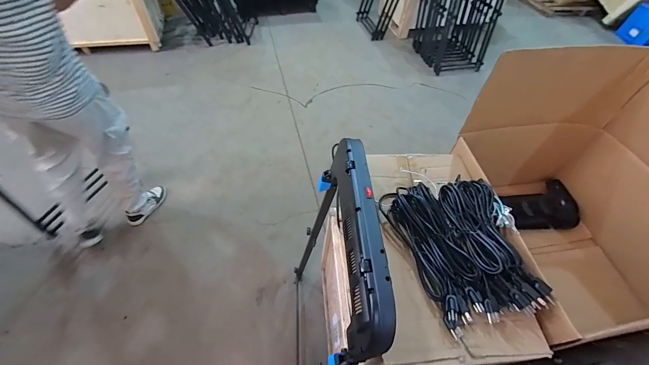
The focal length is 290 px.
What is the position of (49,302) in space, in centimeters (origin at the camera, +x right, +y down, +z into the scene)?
(-139.0, 60.7, 146.0)

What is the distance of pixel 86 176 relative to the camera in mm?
1542

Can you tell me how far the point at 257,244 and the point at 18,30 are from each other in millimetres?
1230

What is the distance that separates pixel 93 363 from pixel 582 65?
6.958 feet

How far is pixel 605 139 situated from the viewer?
955 millimetres

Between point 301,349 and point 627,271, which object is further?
point 301,349

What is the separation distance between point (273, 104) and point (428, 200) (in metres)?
1.93

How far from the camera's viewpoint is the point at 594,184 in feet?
3.32

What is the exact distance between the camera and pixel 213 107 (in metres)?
2.34

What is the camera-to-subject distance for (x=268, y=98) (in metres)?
2.44

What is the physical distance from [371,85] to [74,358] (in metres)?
2.65

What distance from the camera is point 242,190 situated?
72.18 inches

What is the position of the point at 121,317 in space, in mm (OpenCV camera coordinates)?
(-1013, 674, 1441)

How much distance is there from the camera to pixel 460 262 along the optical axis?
65.4 centimetres

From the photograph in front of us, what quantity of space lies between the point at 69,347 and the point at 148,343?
14.23 inches

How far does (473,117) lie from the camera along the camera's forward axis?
836 mm

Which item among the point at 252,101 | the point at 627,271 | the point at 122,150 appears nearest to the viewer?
the point at 627,271

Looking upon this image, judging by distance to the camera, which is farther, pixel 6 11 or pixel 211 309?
pixel 211 309

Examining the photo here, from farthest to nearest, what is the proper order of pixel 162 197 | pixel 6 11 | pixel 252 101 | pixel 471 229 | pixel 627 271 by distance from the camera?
pixel 252 101 → pixel 162 197 → pixel 627 271 → pixel 6 11 → pixel 471 229

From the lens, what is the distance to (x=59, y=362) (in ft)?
4.10

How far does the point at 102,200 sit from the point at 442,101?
2.57 metres

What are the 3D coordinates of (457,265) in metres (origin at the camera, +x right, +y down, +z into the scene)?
(0.301, 0.187, 0.655)

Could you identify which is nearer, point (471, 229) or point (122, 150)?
point (471, 229)
